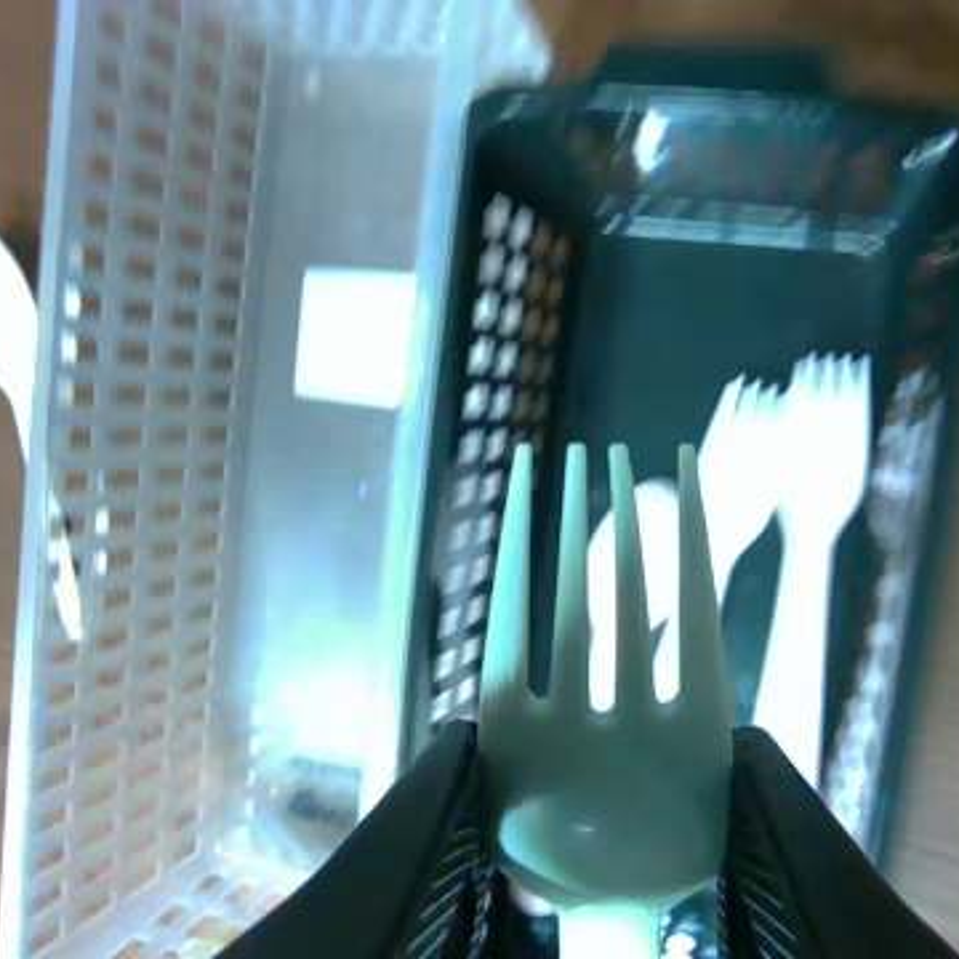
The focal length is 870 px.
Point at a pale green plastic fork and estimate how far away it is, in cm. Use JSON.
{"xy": [611, 781], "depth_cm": 8.7}
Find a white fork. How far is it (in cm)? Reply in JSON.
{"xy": [824, 424], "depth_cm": 26.4}
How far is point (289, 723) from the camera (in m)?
0.331
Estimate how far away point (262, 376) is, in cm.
32.4
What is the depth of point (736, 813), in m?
0.086
